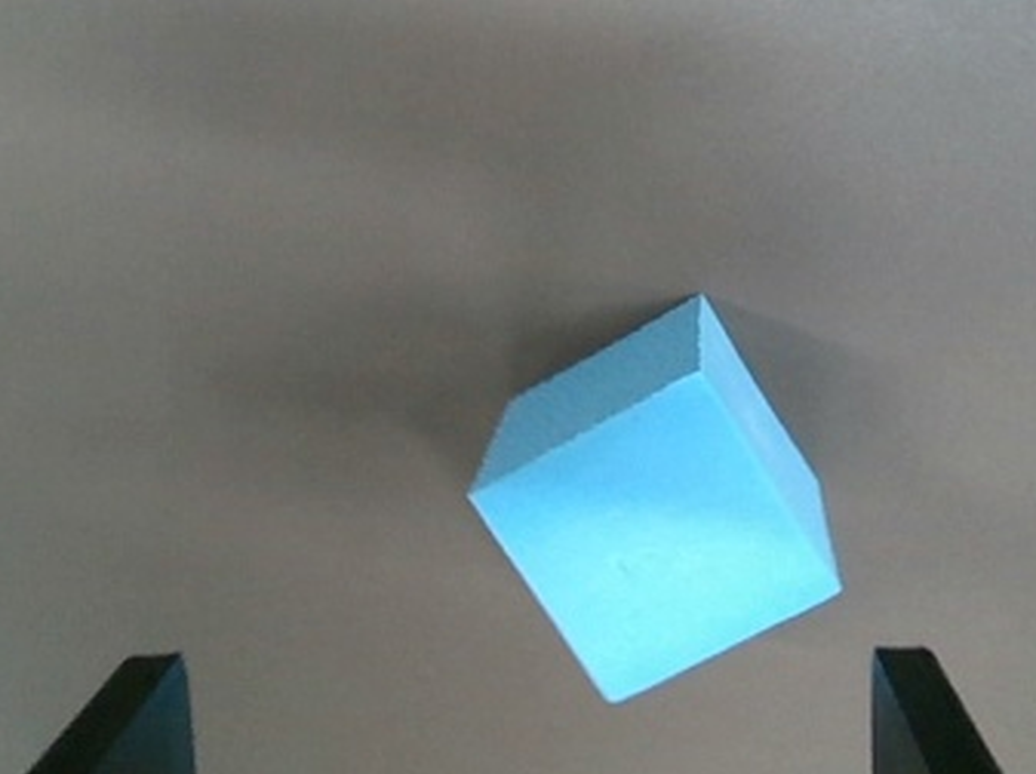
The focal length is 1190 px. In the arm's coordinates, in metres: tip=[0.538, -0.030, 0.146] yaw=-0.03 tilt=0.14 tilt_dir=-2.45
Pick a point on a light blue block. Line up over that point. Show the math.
Light blue block: at (647, 489)
Where the gripper would land: (597, 440)
Error right in the image ≈ 0.010 m
Error up in the image ≈ -0.011 m
Image right, in the arm's axes = (cos(yaw), sin(yaw)) = (cos(-0.03), sin(-0.03)) = (1.000, -0.030)
Image up, in the arm's axes = (-sin(yaw), cos(yaw)) = (0.030, 1.000)
Move = error right * image right + error up * image up = 0.010 * (1.000, -0.030) + (-0.011) * (0.030, 1.000) = (0.010, -0.011) m
New position = tip + move = (0.538, -0.030) + (0.010, -0.011) = (0.548, -0.041) m
Distance to move = sqrt(0.010^2 + (-0.011)^2) = 0.015 m
Lined up already (within 0.02 m)? 0.015 < 0.02, so yes
